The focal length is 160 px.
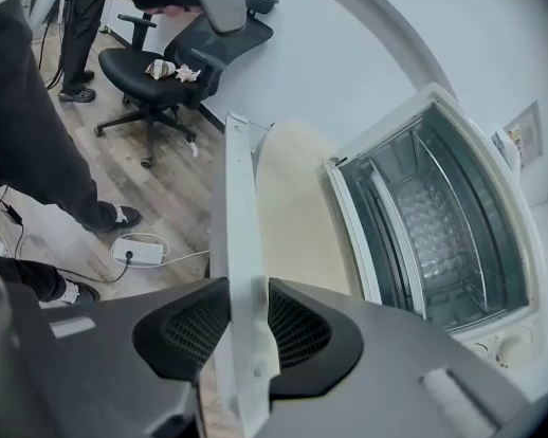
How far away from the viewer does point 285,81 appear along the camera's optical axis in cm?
81.9

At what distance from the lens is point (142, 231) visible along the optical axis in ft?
2.06

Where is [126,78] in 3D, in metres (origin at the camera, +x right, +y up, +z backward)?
(-0.583, 0.561, -0.330)

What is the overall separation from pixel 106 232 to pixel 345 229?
0.91m

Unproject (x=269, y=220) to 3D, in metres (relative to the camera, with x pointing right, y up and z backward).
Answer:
(-0.005, -0.002, -0.164)

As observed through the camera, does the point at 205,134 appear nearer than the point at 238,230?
No

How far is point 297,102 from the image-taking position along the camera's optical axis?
88.9 cm

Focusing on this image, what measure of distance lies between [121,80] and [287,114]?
97.3 centimetres

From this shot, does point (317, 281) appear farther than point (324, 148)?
No

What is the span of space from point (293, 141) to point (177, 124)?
97.0 centimetres

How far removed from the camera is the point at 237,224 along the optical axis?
0.406 ft

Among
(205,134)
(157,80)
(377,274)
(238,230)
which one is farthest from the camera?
(205,134)

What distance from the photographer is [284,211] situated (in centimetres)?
18.6

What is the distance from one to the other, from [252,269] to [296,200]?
12.1cm

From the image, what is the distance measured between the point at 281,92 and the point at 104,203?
3.874 ft

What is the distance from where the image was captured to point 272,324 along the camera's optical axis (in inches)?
4.25

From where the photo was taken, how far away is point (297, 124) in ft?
1.18

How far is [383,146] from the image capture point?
250 mm

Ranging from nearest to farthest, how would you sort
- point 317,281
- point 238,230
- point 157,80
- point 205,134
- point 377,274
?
point 238,230, point 317,281, point 377,274, point 157,80, point 205,134

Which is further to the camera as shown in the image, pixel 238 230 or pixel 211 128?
pixel 211 128

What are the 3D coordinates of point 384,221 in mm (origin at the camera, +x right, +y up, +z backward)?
(197, -8, -263)

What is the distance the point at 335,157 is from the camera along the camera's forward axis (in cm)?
29.4

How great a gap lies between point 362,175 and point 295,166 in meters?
0.15
